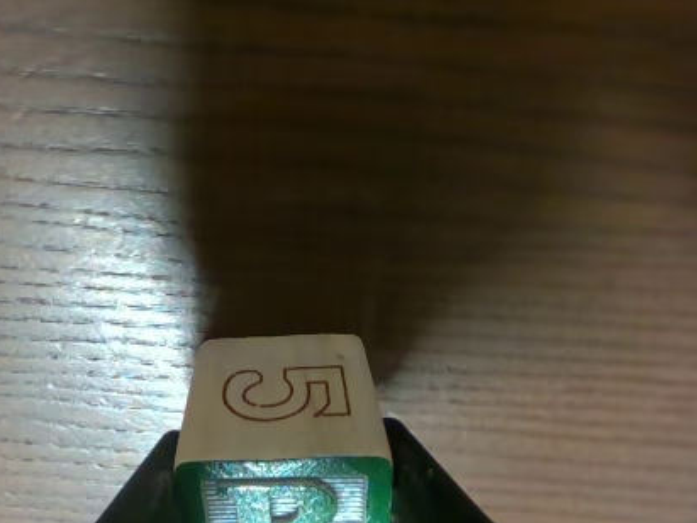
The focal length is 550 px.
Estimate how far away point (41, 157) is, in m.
0.087
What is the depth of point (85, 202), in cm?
9.0
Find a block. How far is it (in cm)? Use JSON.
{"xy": [282, 455], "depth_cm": 7.9}
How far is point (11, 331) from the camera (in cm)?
10.1
